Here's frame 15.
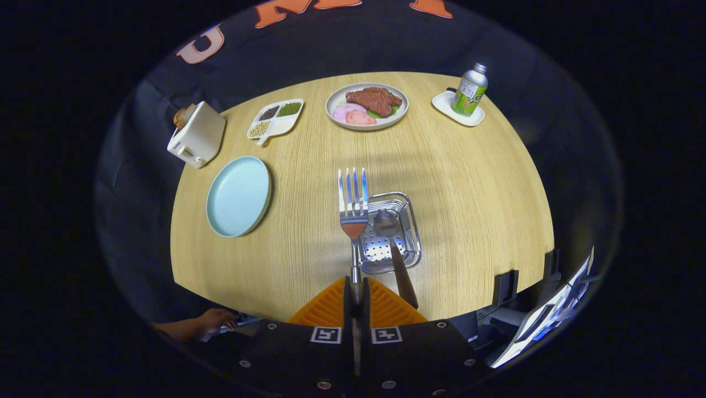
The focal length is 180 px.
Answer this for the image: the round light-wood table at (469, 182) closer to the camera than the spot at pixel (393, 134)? Yep
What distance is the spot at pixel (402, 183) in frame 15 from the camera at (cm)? 32.8
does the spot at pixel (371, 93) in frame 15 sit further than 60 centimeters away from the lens Nope
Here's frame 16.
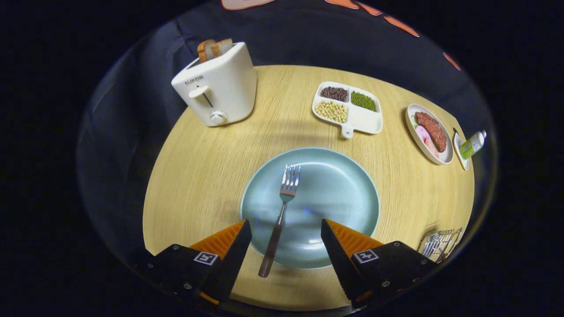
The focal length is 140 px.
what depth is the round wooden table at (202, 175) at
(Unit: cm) 24.7
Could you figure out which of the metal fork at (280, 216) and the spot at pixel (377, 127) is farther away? spot at pixel (377, 127)
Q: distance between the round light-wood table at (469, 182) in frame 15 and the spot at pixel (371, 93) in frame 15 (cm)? 33.4
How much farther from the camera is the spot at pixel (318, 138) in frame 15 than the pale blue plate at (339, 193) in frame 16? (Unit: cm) 17.2
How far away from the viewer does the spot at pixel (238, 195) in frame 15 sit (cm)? 35.5
